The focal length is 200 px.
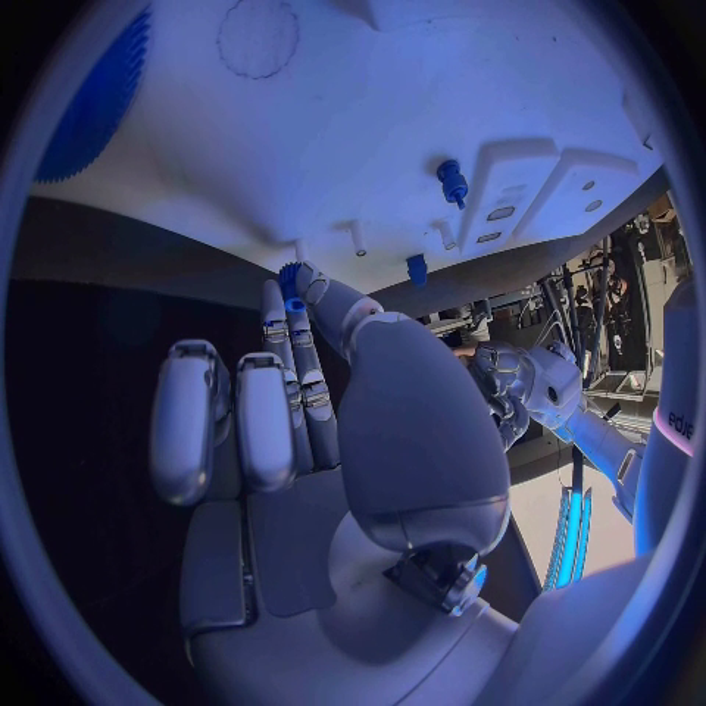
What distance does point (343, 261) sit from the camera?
0.17 m

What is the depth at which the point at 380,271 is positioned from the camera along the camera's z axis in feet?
0.70

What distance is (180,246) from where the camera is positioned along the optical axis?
9.5cm

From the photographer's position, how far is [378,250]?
17.0 cm

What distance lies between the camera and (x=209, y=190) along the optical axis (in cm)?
6.7

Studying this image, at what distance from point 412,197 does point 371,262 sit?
0.08 metres

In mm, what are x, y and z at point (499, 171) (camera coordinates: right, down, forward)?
(88, -84, 76)

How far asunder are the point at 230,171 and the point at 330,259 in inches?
4.30

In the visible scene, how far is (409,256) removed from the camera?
0.626 feet

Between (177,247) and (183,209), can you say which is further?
(177,247)

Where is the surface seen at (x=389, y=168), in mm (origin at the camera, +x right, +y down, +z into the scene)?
(22, -76, 85)

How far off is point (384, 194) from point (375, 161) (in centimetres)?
2.6

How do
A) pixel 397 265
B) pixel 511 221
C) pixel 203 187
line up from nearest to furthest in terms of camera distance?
1. pixel 203 187
2. pixel 511 221
3. pixel 397 265

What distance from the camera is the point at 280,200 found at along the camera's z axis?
0.297ft

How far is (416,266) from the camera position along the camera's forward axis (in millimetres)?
188

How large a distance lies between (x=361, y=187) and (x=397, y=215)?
4.1cm

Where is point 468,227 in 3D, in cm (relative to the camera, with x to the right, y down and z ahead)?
(10.2, -8.4, 13.7)

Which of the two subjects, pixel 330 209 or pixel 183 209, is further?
pixel 330 209

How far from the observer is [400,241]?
0.527ft

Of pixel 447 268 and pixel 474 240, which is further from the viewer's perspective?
pixel 447 268

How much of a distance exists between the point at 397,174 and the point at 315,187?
4.5 centimetres

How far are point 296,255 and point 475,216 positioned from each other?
143mm

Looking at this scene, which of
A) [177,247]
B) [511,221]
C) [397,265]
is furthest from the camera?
[397,265]
